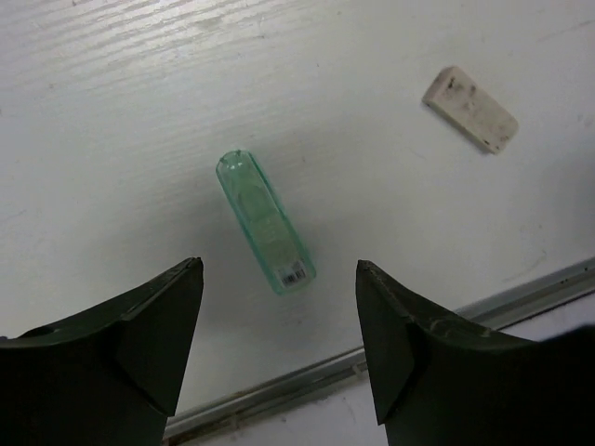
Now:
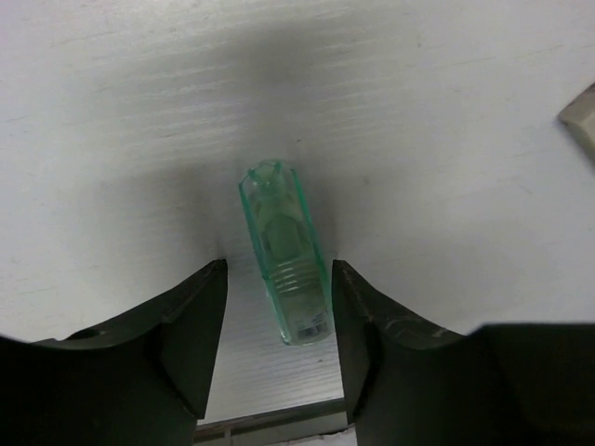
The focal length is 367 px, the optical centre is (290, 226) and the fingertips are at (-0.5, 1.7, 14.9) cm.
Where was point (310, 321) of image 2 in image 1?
[289, 268]
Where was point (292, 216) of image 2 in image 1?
[257, 185]
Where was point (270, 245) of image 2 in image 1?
[245, 209]
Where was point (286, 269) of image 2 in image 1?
[262, 226]
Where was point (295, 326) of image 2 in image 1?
[278, 274]
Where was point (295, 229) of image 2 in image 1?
[262, 195]
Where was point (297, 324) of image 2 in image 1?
[280, 272]
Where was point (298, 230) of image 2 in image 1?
[265, 195]
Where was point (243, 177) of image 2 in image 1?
[217, 164]
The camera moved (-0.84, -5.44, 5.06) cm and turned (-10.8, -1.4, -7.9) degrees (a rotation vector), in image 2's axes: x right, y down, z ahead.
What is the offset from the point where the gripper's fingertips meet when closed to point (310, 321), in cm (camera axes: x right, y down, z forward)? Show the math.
In image 1: (289, 268)
Lens distortion: small
Without the rotation = (289, 268) rotated by (10.8, 1.4, 7.9) degrees = (297, 199)
Disparity in y = 199 - 321 = -122 px
Pixels from centre = 199 - 226 = -27 px
Depth = (focal length * move down - pixels from centre * move ahead) / disparity = (367 * (-5.44) - (-27) * 5.06) / (-122) = (-1996.48 - (-136.62)) / (-122) = -1859.86 / (-122) = 15.2 cm
Right of the camera = (x - centre x) * depth / focal length = (310 - 290) * 15.2 / 367 = 0.8 cm
Down from the camera = (y - centre y) * depth / focal length = (321 - 226) * 15.2 / 367 = 3.9 cm
Offset = (right, down, depth) - fingertips = (0.8, 3.9, 15.2) - (-0.5, 1.7, 14.9) = (1.3, 2.2, 0.3) cm
If I closed now, would that point be between the fingertips? maybe
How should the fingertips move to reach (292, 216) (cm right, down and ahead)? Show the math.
In image 1: (257, 185)
Lens distortion: small
Without the rotation = (257, 185) rotated by (10.8, 1.4, 7.9) degrees = (276, 109)
Disparity in y = 109 - 216 = -107 px
Pixels from centre = 109 - 226 = -117 px
Depth = (focal length * move down - pixels from centre * move ahead) / disparity = (367 * (-5.44) - (-117) * 5.06) / (-107) = (-1996.48 - (-592.02)) / (-107) = -1404.46 / (-107) = 13.1 cm
Right of the camera = (x - centre x) * depth / focal length = (292 - 290) * 13.1 / 367 = 0.1 cm
Down from the camera = (y - centre y) * depth / focal length = (216 - 226) * 13.1 / 367 = -0.4 cm
Offset = (right, down, depth) - fingertips = (0.1, -0.4, 13.1) - (-0.5, 1.7, 14.9) = (0.6, -2.1, -1.8) cm
If I closed now, would that point be between the fingertips? no
